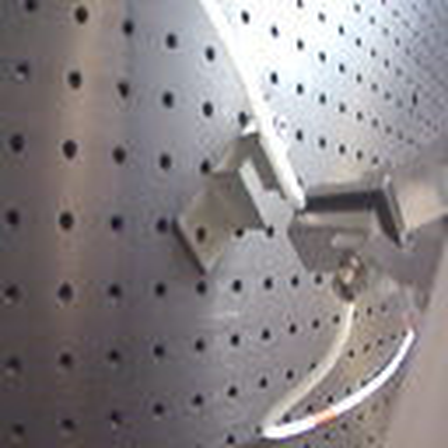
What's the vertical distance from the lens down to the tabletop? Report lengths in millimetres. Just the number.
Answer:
168
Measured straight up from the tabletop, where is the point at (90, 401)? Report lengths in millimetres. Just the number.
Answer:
0
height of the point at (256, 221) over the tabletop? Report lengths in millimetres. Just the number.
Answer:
22
